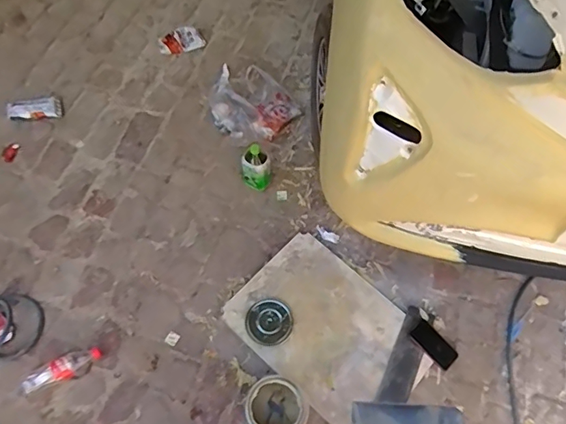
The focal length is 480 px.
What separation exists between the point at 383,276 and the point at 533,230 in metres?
0.563

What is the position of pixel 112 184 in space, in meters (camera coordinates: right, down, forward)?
(-0.602, -0.098, 1.713)

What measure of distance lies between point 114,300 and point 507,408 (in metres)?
1.229

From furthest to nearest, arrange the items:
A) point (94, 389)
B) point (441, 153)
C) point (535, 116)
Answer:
1. point (94, 389)
2. point (441, 153)
3. point (535, 116)

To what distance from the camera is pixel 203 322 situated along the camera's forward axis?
1485 mm

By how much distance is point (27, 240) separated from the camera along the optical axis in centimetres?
163.6

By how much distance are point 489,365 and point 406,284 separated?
34.3cm

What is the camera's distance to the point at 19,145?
1.744 metres

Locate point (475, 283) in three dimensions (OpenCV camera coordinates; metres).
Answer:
(0.629, 0.235, 1.534)

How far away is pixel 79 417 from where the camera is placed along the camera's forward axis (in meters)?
1.371

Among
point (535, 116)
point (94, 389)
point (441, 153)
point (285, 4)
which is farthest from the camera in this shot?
point (285, 4)

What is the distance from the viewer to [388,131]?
3.405 feet

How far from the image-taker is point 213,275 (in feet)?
5.132

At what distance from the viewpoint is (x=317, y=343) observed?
56.96 inches

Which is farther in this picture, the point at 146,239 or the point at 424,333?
the point at 146,239

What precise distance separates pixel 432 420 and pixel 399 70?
773 mm

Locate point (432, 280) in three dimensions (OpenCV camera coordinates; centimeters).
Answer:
(49.1, 22.5, 154.2)

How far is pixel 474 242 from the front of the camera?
1203 mm

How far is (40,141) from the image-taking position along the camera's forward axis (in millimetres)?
1782

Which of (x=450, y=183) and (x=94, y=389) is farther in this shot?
(x=94, y=389)

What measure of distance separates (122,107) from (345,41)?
1115 mm

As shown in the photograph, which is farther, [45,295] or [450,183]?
[45,295]

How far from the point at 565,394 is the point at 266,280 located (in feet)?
3.159
